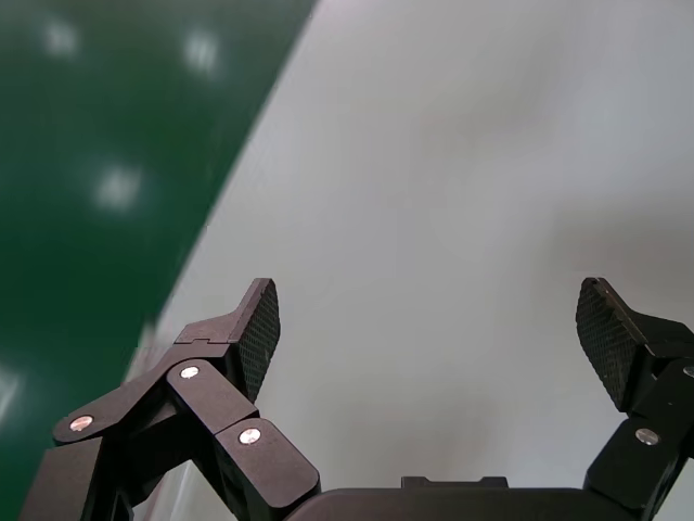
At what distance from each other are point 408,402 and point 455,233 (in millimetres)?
167

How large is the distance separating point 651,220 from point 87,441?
506 mm

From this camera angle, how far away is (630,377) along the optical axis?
116 millimetres

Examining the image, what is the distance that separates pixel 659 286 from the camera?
42.4 cm

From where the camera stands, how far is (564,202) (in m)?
0.460

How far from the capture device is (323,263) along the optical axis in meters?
0.459

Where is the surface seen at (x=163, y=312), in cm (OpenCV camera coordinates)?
(-16.9, 4.8, 45.4)

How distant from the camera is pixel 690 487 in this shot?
358 millimetres

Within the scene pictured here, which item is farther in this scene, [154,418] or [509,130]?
[509,130]

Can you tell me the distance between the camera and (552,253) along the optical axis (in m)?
0.442

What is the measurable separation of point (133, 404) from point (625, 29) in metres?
0.641

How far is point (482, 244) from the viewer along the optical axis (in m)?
0.451

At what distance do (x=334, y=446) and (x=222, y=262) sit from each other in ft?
0.662

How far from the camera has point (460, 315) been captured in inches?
16.90

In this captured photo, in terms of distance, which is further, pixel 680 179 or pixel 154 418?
pixel 680 179

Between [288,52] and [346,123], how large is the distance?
12.1 cm

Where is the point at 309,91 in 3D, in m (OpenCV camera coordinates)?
(-0.040, -0.188, 0.533)

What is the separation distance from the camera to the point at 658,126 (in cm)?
48.0

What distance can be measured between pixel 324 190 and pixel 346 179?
0.025 metres

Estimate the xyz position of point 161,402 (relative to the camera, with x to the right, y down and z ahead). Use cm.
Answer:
(-4.1, 3.1, 10.8)

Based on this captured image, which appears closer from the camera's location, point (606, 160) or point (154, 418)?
point (154, 418)
